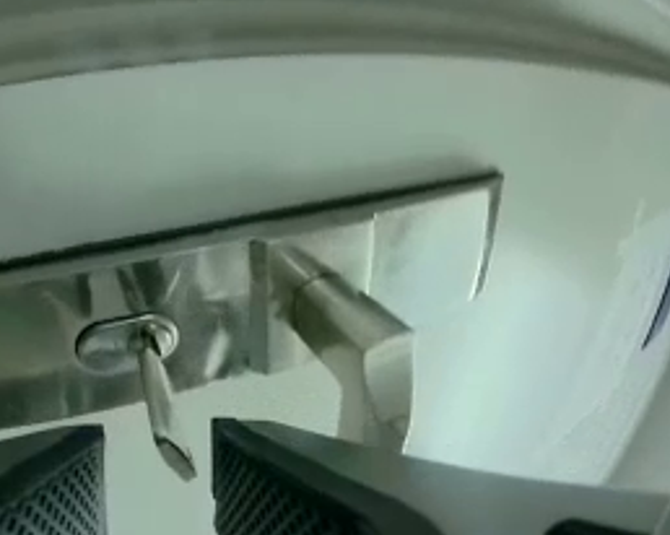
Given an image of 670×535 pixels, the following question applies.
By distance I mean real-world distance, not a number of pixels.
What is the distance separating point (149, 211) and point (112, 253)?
19 millimetres

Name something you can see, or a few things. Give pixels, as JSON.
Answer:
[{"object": "key", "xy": [159, 416]}]

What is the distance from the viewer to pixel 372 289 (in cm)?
18.6

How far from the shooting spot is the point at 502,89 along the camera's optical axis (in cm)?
20.9

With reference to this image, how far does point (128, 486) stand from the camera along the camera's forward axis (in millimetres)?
168

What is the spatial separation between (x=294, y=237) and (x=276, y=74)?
6.0 cm

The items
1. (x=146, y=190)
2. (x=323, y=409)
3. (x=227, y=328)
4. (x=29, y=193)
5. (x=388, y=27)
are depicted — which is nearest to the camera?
(x=29, y=193)

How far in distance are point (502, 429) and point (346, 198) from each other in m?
0.334

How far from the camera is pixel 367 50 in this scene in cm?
15.6

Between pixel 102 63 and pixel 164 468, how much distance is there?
18.9 cm

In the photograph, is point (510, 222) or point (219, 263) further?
point (510, 222)

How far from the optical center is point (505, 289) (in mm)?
279

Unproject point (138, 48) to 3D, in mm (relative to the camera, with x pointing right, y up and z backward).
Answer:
(-61, 77, -111)

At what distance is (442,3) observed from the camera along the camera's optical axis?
0.192 metres

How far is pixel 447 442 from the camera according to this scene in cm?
33.0

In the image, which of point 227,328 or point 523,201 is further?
point 523,201

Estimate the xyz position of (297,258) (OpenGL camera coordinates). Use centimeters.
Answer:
(-1.4, 0.3, -14.9)

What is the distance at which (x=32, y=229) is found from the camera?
9.9cm
